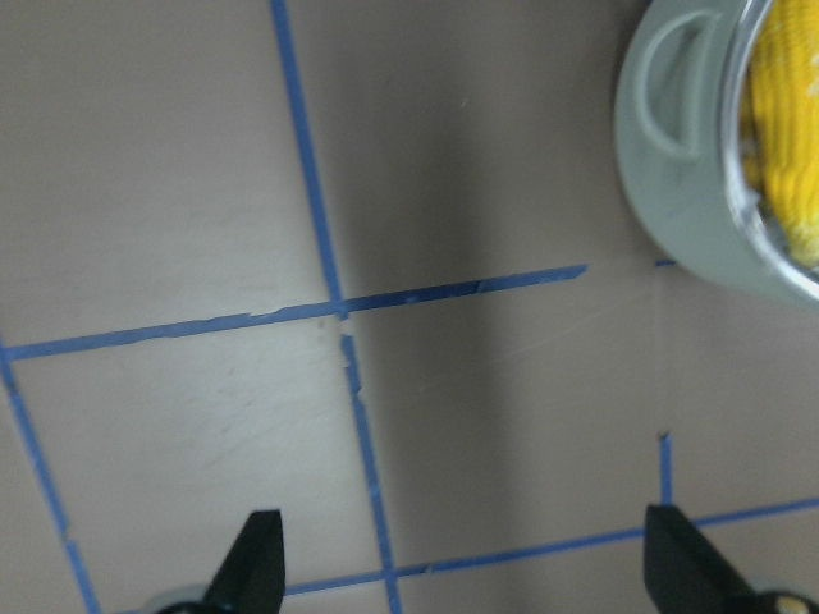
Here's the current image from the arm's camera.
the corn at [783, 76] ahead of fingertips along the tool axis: 18 centimeters
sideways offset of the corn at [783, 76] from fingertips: right by 19 centimeters
